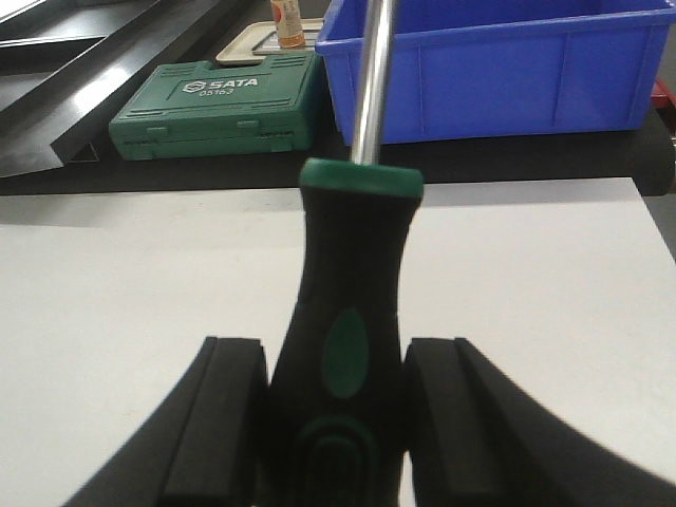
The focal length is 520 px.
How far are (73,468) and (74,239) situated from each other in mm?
413

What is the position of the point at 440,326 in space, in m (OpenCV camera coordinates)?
(0.116, 0.102, 0.582)

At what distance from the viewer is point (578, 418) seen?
47.5cm

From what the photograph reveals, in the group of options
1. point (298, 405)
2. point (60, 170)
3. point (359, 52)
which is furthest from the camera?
point (60, 170)

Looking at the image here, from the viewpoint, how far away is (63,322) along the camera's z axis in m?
0.68

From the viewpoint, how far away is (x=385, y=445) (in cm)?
9.8

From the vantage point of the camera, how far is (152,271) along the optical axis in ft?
2.40

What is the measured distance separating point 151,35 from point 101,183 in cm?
68.2

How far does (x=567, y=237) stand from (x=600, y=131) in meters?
0.21

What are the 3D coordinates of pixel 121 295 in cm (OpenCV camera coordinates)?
(-28.6, 8.0, 70.1)

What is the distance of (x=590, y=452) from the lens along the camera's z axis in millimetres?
74

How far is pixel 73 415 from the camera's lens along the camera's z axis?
1.832 ft

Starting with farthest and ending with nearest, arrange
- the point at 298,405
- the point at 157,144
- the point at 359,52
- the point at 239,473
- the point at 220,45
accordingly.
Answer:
the point at 220,45, the point at 157,144, the point at 359,52, the point at 298,405, the point at 239,473

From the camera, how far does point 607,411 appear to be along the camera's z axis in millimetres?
477

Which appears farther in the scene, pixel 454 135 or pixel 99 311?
pixel 454 135

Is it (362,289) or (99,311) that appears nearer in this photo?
(362,289)

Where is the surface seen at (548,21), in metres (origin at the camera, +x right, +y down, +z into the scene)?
(0.269, -0.272, 0.670)

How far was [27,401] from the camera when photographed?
0.58 metres

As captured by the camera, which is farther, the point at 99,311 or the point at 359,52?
the point at 359,52

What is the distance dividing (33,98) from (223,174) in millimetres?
569

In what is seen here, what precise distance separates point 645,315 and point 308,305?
1.860 feet

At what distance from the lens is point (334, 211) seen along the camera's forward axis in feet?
0.30

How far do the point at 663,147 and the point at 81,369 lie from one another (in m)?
0.81
